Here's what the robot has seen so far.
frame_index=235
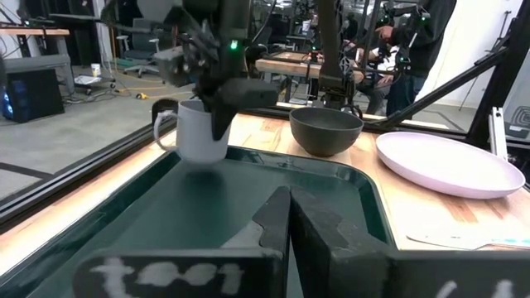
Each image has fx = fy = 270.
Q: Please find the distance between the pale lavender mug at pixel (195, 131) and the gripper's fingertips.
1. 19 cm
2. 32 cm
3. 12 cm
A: 2
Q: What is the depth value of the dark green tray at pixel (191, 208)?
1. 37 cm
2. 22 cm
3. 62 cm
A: 1
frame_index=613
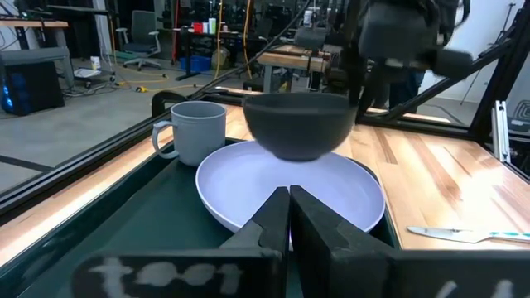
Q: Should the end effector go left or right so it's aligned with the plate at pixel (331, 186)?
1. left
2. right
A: 2
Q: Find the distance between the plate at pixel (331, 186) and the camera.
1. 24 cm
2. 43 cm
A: 2
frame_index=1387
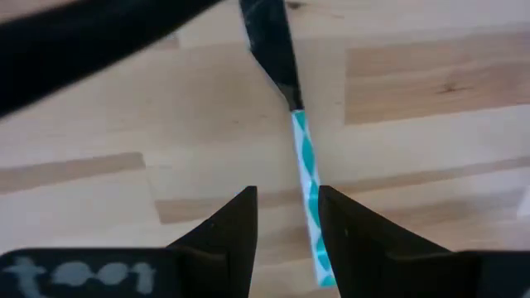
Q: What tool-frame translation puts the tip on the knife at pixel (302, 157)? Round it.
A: 1 cm right / 0 cm up / 4 cm forward
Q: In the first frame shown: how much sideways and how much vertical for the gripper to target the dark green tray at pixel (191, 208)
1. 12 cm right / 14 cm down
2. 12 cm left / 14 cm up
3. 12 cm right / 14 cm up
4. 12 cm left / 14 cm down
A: 4
